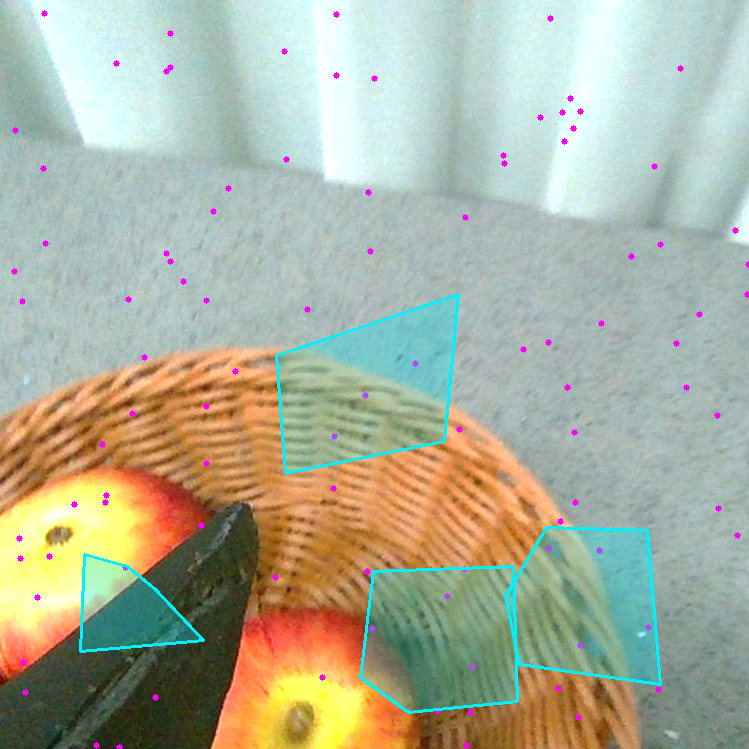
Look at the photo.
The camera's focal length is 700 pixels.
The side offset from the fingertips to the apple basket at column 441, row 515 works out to 21 mm left.
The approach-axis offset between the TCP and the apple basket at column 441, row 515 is 110 mm.
